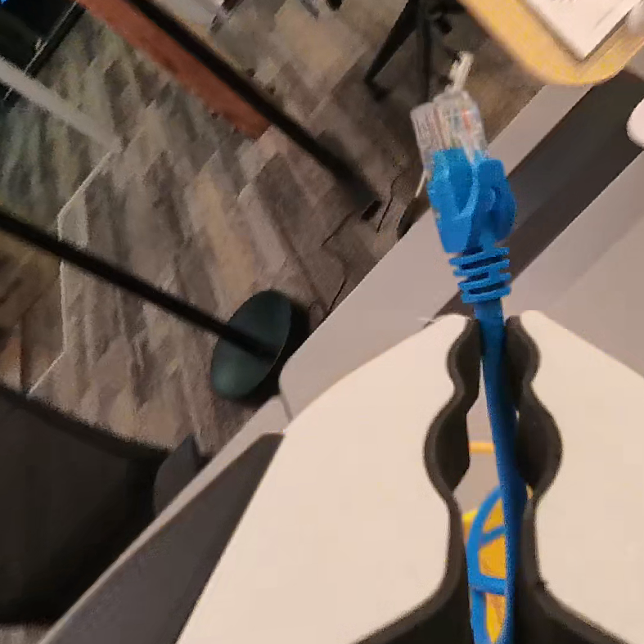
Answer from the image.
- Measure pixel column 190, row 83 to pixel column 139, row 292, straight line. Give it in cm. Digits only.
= 117.5
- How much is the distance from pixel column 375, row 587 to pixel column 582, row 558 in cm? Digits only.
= 2.3
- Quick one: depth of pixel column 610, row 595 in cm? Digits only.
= 6.3
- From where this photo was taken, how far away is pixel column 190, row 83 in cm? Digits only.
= 281.8
